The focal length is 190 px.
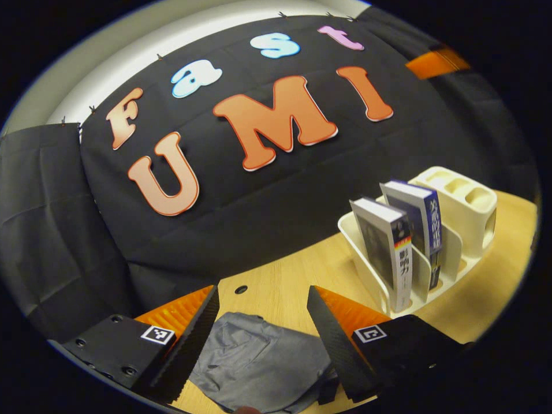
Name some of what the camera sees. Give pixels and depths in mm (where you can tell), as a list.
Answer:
- wooden bench [295, 276]: 588 mm
- rack [362, 253]

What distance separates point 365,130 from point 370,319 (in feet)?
2.378

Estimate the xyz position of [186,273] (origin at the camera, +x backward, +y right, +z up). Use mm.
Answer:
(-785, -442, -380)

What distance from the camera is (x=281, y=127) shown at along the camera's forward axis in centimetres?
61.0

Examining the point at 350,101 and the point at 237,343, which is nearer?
the point at 237,343

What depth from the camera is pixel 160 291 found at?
0.771 metres

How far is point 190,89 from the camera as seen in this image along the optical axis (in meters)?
0.551

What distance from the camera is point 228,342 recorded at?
34.5 centimetres

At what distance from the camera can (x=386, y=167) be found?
63.8cm

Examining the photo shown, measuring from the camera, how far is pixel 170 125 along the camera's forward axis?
58.8 cm

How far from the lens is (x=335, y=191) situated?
69.7 cm

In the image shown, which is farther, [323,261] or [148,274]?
[148,274]

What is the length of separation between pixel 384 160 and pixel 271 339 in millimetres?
779

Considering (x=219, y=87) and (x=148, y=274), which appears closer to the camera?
(x=219, y=87)

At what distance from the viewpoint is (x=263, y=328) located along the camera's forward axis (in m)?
0.369

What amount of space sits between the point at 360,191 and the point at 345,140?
0.782ft

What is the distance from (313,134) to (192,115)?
0.469m

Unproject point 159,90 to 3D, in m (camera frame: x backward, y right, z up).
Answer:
(-0.542, -0.503, 0.602)
